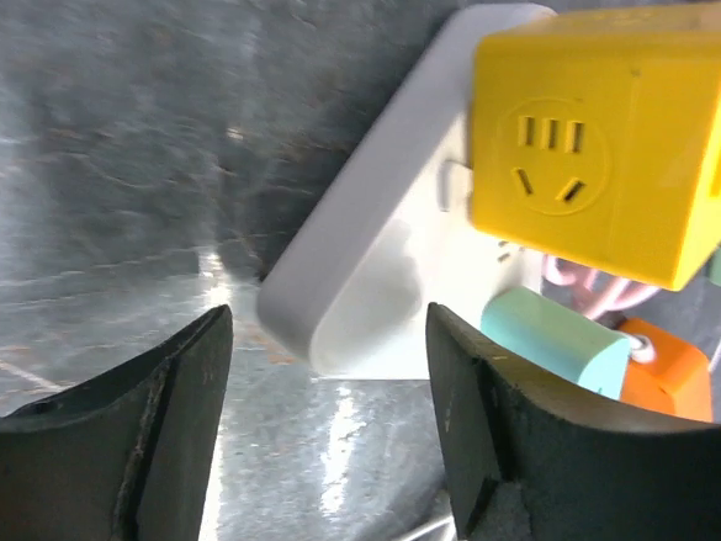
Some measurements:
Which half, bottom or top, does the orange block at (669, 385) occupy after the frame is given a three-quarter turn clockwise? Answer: top
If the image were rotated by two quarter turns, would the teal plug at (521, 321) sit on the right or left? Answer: left
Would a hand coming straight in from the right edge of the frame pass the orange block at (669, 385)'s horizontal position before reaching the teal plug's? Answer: yes
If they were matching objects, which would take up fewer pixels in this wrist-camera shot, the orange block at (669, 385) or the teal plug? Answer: the orange block
